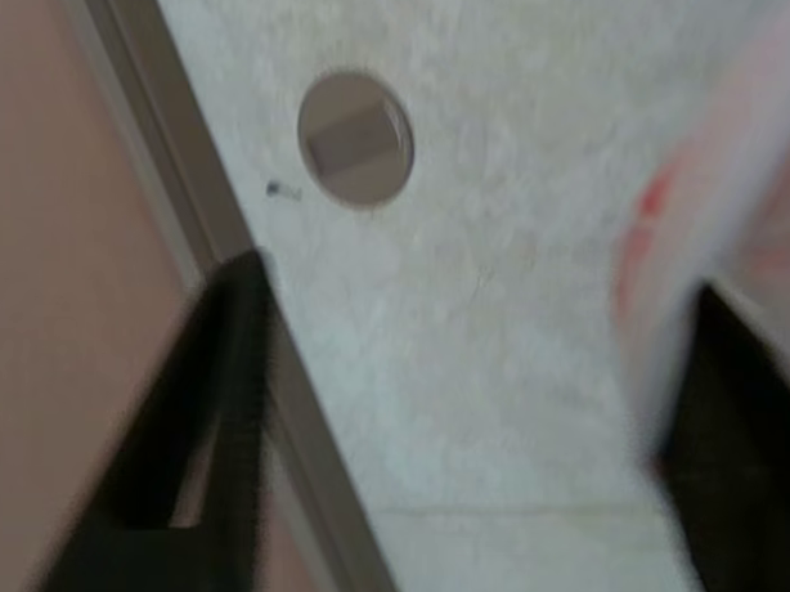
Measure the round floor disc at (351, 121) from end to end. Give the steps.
True size ≈ 6.1 cm
Edge pixels: (342, 71), (369, 207)
Size in the image = √((369 - 342)² + (207 - 71)²) = 139 px
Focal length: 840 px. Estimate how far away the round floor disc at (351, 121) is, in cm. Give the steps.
Distance from the camera = focal length · true size / size in the image = 840 · 6.1 / 139 = 36.9 cm
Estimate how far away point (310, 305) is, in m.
0.42
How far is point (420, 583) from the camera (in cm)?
44.7
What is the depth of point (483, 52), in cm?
33.3
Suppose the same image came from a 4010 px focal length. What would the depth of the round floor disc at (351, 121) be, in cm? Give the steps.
Distance from the camera = focal length · true size / size in the image = 4010 · 6.1 / 139 = 176.0 cm
